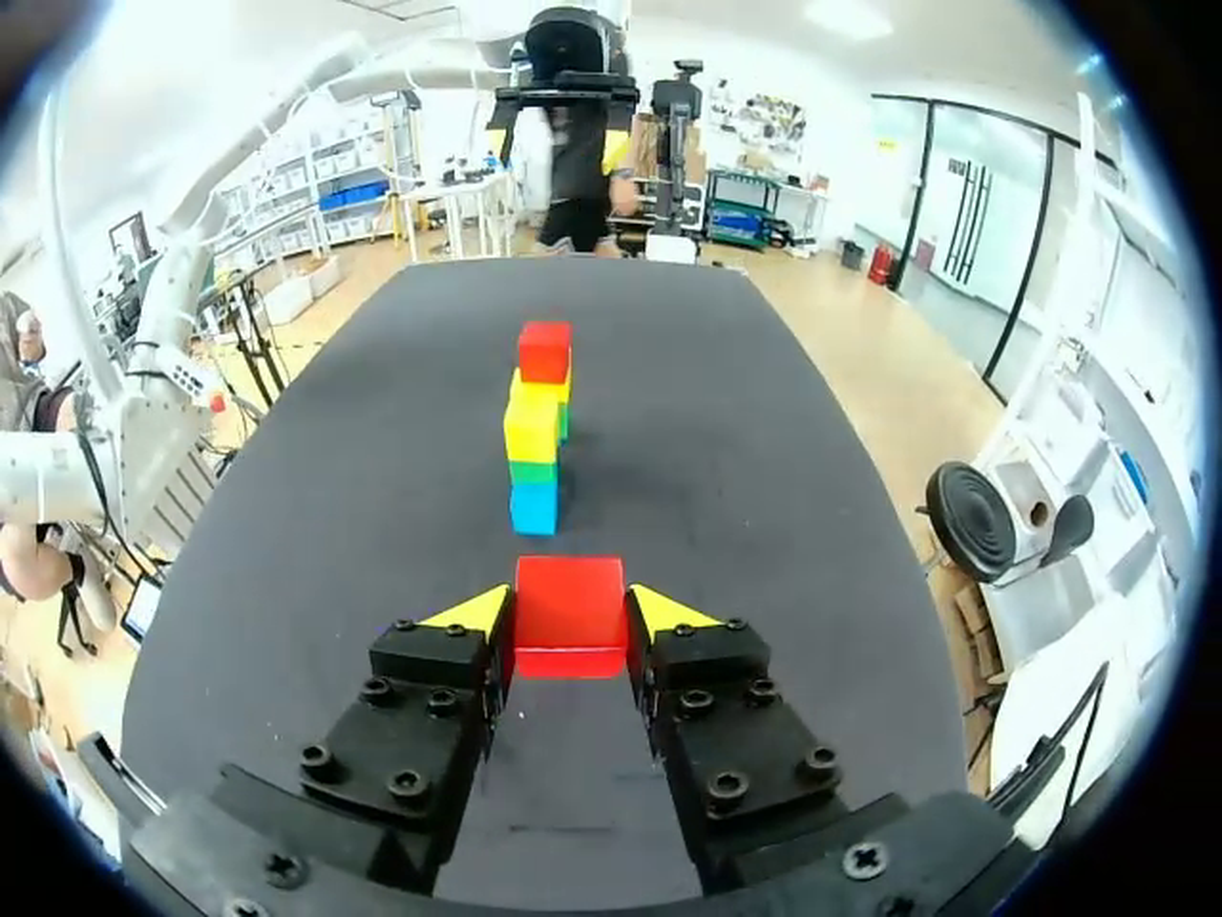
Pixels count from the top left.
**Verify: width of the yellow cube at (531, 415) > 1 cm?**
yes

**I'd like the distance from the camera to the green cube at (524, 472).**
about 26.3 cm

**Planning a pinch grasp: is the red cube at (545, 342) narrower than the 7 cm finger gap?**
yes

